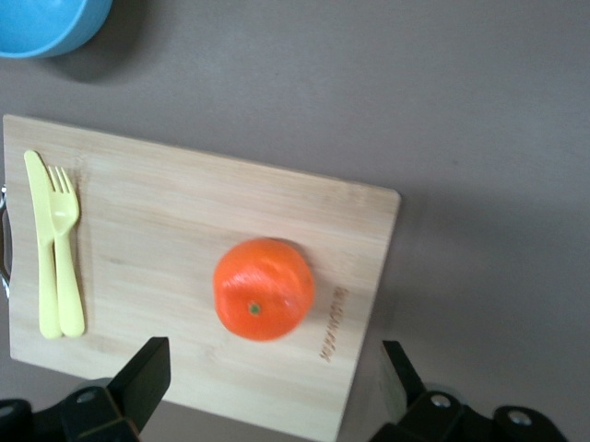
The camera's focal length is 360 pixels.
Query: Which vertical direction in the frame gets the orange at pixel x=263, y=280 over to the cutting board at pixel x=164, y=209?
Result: up
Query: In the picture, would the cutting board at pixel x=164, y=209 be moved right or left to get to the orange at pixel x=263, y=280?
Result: right
